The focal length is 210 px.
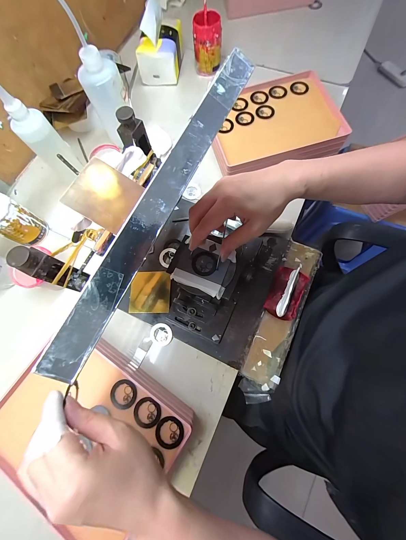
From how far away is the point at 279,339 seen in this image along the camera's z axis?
1.162 feet

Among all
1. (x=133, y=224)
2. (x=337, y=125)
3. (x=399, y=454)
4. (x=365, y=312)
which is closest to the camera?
(x=133, y=224)

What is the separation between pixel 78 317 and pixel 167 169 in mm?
91

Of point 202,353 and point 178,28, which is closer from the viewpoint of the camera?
point 202,353

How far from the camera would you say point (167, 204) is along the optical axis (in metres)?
0.12

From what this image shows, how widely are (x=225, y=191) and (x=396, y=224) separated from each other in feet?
2.29

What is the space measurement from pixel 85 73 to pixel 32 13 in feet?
0.65

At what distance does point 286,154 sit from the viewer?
0.40 meters

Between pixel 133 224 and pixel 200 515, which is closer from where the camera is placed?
pixel 133 224

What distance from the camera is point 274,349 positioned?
34.8cm

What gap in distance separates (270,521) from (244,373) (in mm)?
231

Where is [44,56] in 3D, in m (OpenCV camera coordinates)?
(-0.332, -0.448, 0.451)

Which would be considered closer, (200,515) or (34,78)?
(200,515)

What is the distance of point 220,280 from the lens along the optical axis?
1.023 feet

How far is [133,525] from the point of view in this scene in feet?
0.60

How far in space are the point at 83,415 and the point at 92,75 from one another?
505 mm

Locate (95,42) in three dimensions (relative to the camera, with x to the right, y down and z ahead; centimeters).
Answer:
(-26.4, -56.2, 52.9)

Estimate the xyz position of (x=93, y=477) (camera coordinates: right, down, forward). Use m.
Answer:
(-0.086, 0.165, 0.170)

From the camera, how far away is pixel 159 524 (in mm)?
190

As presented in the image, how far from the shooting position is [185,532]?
19.4 cm

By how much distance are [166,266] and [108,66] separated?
0.36 metres

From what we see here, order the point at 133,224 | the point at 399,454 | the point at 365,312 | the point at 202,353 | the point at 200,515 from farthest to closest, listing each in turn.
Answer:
the point at 202,353
the point at 365,312
the point at 200,515
the point at 399,454
the point at 133,224

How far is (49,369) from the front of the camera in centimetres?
9.5
